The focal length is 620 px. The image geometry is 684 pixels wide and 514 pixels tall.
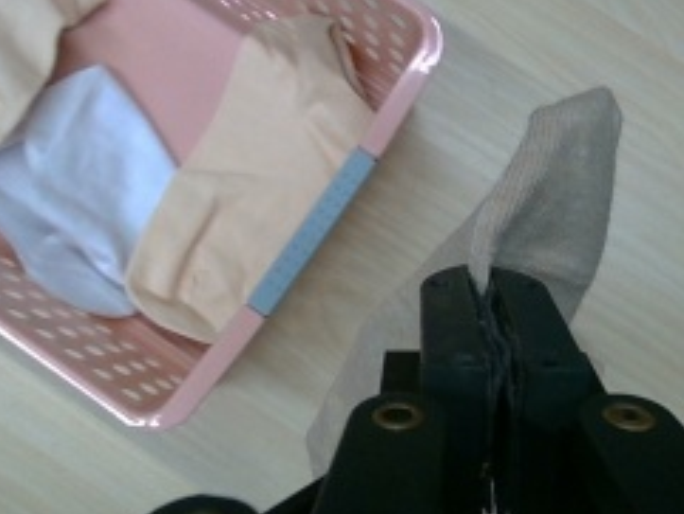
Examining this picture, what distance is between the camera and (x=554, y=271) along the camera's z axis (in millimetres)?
145

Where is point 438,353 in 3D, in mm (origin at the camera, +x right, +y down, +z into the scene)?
(13, 13, 80)

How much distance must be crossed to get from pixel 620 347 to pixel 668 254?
59 millimetres

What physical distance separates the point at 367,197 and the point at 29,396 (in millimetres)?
207

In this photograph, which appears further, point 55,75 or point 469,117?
point 55,75

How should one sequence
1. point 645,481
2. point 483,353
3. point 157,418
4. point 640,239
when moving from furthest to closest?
1. point 640,239
2. point 157,418
3. point 483,353
4. point 645,481

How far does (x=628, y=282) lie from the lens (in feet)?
1.052

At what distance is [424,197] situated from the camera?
338 mm

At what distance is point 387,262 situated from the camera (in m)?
0.335

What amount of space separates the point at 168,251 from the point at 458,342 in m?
0.271

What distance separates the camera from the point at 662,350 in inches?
12.37

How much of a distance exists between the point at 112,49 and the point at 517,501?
1.156 feet

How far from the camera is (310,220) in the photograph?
10.08 inches

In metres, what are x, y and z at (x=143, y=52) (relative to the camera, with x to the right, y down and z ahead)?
(-0.107, -0.112, 0.360)

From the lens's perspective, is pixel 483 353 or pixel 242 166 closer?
pixel 483 353

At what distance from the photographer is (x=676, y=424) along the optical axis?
6.4 centimetres

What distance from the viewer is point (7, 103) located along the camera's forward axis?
0.321 metres
